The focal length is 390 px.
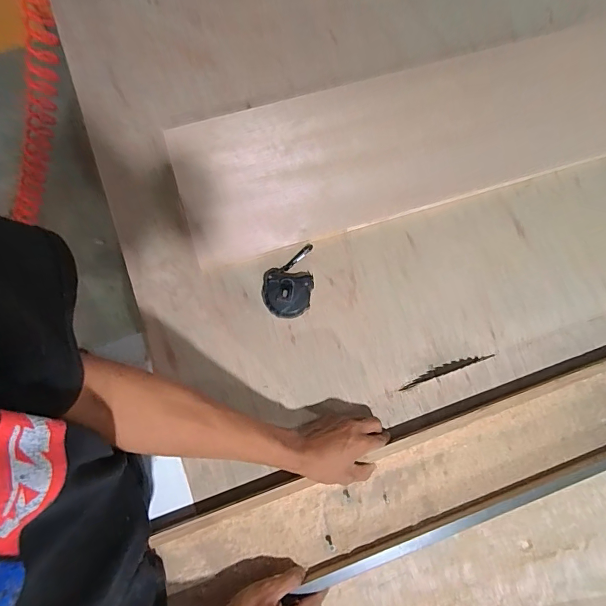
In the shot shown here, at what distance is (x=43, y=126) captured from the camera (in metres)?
1.00

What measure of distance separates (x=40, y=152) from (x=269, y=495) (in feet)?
3.43

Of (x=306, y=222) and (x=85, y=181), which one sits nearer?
(x=306, y=222)

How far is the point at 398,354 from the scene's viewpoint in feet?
1.99

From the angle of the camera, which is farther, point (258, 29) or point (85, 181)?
point (85, 181)

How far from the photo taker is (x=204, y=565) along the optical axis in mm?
530

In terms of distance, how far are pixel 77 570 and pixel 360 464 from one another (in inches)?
13.45

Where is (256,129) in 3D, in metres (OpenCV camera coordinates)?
(-0.077, -0.290, 0.662)

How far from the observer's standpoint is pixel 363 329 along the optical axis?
2.016ft

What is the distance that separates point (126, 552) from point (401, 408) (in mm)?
395

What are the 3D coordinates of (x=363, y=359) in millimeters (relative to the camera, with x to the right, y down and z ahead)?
(96, 90, 607)

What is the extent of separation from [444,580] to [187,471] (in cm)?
39.8

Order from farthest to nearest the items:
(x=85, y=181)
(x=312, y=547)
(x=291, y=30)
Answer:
(x=85, y=181) > (x=291, y=30) > (x=312, y=547)

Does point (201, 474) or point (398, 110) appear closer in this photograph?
point (201, 474)

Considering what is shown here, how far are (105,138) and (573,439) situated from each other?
0.87 meters

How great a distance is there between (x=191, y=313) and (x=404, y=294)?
13.53 inches

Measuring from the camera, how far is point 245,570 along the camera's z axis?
53.3cm

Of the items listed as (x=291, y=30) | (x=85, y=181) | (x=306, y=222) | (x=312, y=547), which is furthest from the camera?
(x=85, y=181)

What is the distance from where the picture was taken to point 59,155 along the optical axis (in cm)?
147.2

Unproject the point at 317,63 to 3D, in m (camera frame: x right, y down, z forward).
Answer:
(0.028, -0.442, 0.730)

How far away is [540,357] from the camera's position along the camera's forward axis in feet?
1.98

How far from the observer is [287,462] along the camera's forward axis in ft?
1.54

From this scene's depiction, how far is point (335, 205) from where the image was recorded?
2.077 feet
